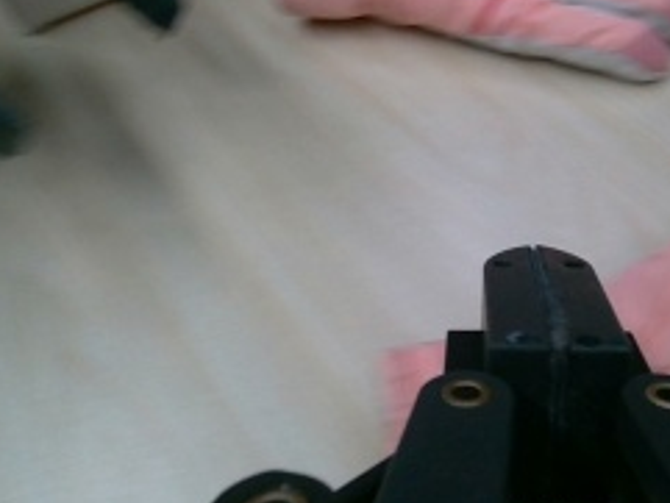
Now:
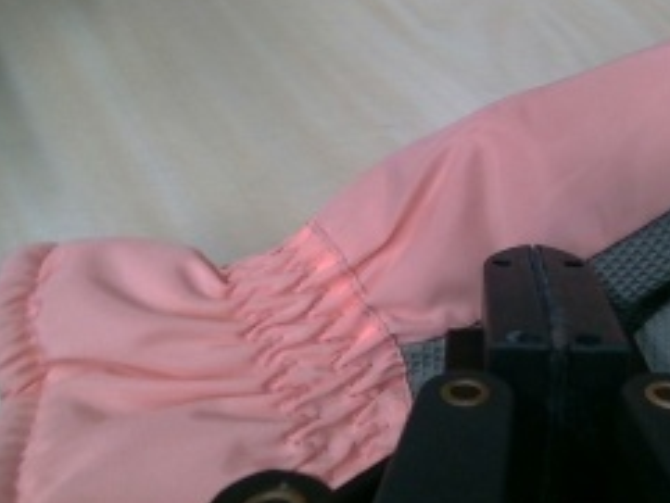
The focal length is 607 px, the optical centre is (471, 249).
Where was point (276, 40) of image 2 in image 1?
[349, 163]
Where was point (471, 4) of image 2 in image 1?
[489, 132]
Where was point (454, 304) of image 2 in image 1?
hidden
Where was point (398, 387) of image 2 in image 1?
hidden
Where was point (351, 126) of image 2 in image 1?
[410, 222]
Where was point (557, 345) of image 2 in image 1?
on the gripper
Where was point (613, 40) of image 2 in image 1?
[593, 154]
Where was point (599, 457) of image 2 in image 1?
on the gripper
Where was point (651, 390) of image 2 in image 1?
on the gripper
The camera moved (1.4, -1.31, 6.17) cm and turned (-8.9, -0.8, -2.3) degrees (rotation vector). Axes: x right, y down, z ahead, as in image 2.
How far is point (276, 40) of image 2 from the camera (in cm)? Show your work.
Match in image 1: (349, 163)
Lens distortion: small
Without the rotation = (349, 163) rotated by (8.9, 0.8, 2.3) degrees = (359, 59)
Shift in x = 359 - 276 = 83 px
Pixels from centre = 359 - 471 = -112 px
Depth = (focal length * move right - pixels from centre * move ahead) / shift = (607 * 1.4 - (-112) * 6.17) / 83 = (849.8 - (-691.04)) / 83 = 1540.84 / 83 = 18.6 cm
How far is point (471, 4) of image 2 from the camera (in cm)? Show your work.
Match in image 1: (489, 132)
Lens distortion: small
Without the rotation = (489, 132) rotated by (8.9, 0.8, 2.3) degrees = (505, 31)
Shift in x = 505 - 471 = 34 px
Pixels from centre = 505 - 471 = 34 px
Depth = (focal length * move right - pixels from centre * move ahead) / shift = (607 * 1.4 - 34 * 6.17) / 34 = (849.8 - 209.78) / 34 = 640.02 / 34 = 18.8 cm
